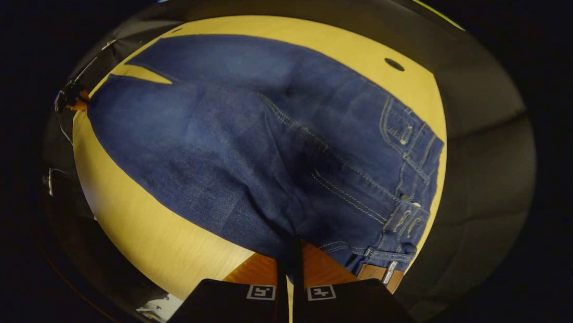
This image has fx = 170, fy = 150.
Say the depth of pixel (158,161).
about 15.1 centimeters
Which one is more distant from the lens: pixel (315,144) or pixel (212,62)?
pixel (212,62)
depth check: the waist at (370,254) beyond pixel (351,59)? True or false?
false
Please tell me the depth of pixel (343,206) as seen from the camera.
about 13.8 centimeters
How far is it from the waist at (370,254) over to pixel (331,73)?
about 25.6 centimeters
